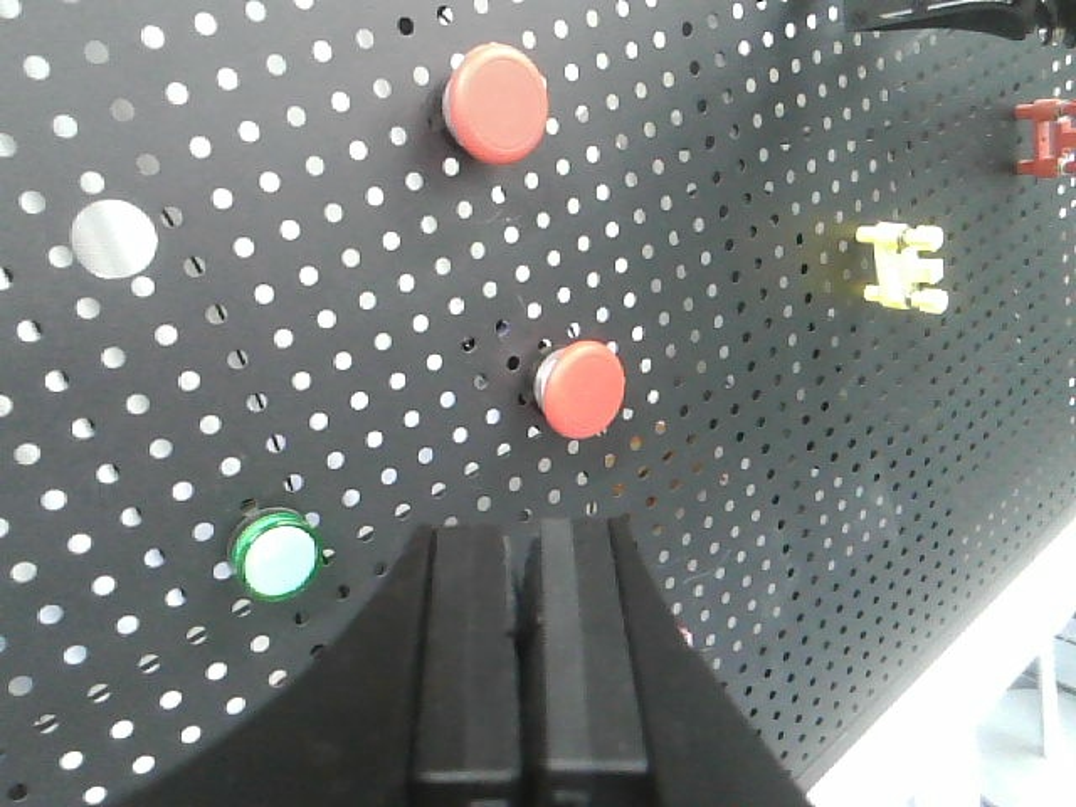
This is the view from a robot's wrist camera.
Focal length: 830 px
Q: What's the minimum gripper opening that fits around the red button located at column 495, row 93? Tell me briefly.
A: Approximately 3.7cm.
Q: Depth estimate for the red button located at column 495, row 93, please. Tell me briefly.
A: The depth is 27.4cm.
